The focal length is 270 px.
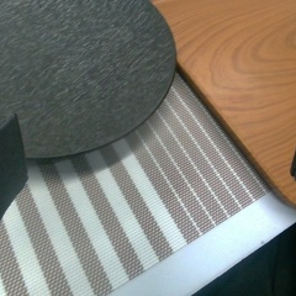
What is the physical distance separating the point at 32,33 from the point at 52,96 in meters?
0.074

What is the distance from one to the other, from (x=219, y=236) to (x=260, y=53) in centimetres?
18.5

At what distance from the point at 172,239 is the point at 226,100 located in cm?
12.9

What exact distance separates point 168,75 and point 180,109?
3.1cm

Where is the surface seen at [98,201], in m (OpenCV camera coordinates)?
(-0.035, 0.038, 0.188)

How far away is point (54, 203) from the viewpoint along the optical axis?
184 mm

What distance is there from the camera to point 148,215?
18.8 centimetres

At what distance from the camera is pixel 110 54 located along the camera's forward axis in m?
0.232

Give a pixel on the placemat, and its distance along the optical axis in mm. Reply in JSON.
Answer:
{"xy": [127, 209], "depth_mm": 188}

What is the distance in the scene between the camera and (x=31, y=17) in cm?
24.2

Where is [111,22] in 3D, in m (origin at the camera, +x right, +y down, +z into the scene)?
(-0.034, -0.117, 0.248)

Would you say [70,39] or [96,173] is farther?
[70,39]

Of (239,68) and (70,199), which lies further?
(239,68)

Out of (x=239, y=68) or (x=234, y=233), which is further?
(x=239, y=68)

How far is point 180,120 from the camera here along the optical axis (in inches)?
8.90

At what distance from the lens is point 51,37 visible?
236 mm

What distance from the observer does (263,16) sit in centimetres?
29.3

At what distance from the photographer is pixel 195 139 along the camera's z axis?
219 mm
